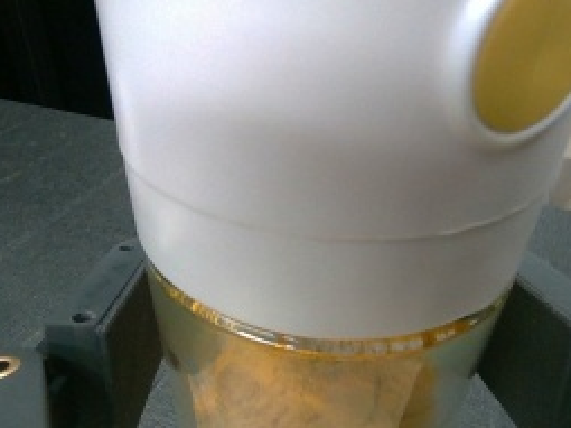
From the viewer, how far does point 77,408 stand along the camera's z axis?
0.228 ft

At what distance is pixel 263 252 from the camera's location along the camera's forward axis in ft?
0.191

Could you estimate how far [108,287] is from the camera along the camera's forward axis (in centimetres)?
7.6

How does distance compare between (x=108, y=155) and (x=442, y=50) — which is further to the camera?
(x=108, y=155)

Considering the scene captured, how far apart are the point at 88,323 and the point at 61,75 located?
1.553 m

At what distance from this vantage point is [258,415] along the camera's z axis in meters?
0.071

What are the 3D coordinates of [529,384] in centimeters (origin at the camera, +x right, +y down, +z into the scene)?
(3.9, 2.8, 7.8)

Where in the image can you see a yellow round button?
(540,43)

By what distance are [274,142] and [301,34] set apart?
11 millimetres

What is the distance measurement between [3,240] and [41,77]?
4.112ft

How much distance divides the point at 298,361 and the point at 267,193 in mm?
25

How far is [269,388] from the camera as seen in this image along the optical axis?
0.222 feet

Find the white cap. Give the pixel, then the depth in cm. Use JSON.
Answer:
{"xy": [319, 142], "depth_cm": 5.0}

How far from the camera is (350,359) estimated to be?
0.064 metres

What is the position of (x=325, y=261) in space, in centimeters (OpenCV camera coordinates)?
(0.5, 0.6, 5.8)

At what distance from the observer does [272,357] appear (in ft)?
0.214

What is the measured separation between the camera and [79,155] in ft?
1.190

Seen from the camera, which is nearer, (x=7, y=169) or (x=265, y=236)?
(x=265, y=236)
